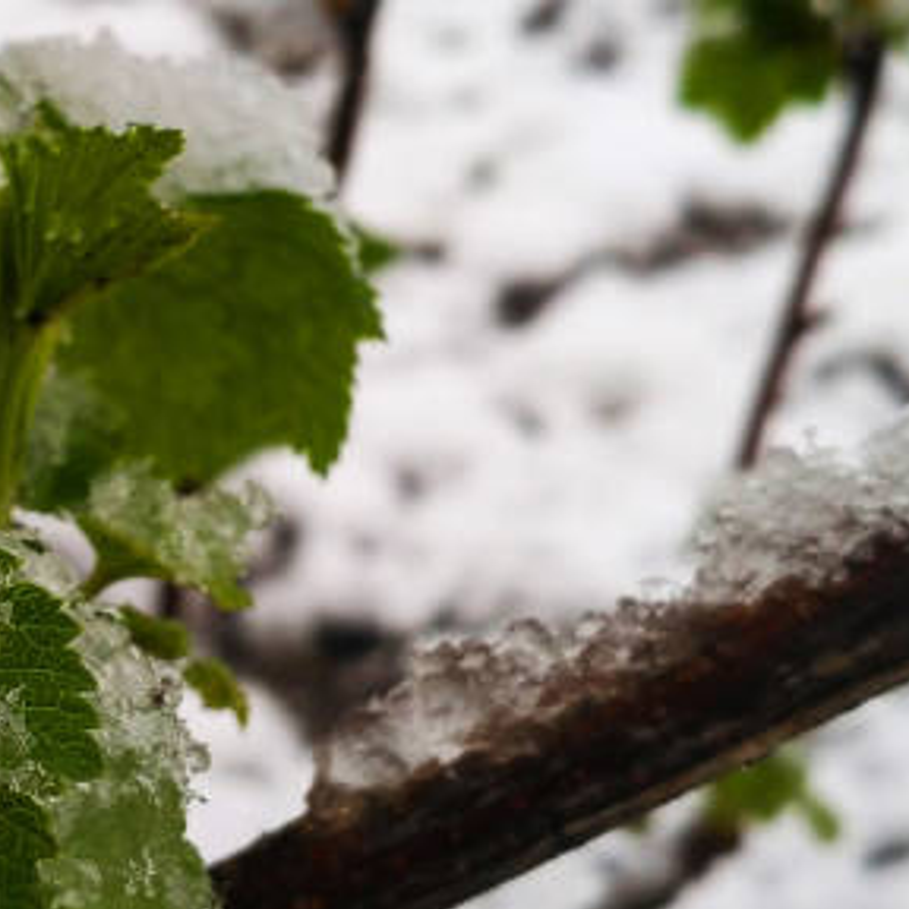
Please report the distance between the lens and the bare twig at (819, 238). 222 mm
